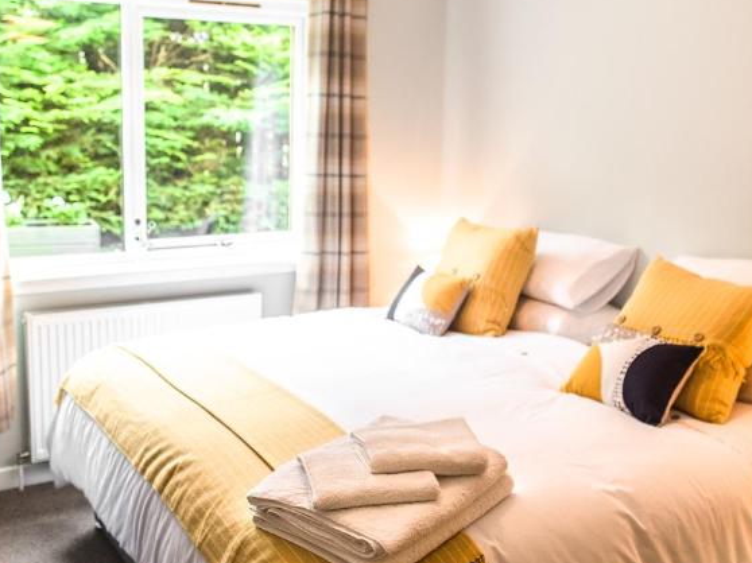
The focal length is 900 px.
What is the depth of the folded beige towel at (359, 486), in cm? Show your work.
Opposite edges: (306, 488), (435, 475)
Actual size: about 28.3 cm
Size in the image = sqrt((435 - 306)^2 + (488 - 475)^2) = 130 px
Depth = focal length * actual size / size in the image = 900 * 28.3 / 130 = 195.9 cm
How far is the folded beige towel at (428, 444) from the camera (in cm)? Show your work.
Opposite edges: (361, 450), (484, 446)
Actual size: about 28.9 cm
Size in the image = sqrt((484 - 361)^2 + (450 - 446)^2) = 123 px
Depth = focal length * actual size / size in the image = 900 * 28.9 / 123 = 211.5 cm
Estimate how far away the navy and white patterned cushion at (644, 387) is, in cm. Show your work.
Opposite edges: (598, 351), (704, 351)
Actual size: about 31.3 cm
Size in the image = 704 - 598 = 106 px
Depth = focal length * actual size / size in the image = 900 * 31.3 / 106 = 265.8 cm
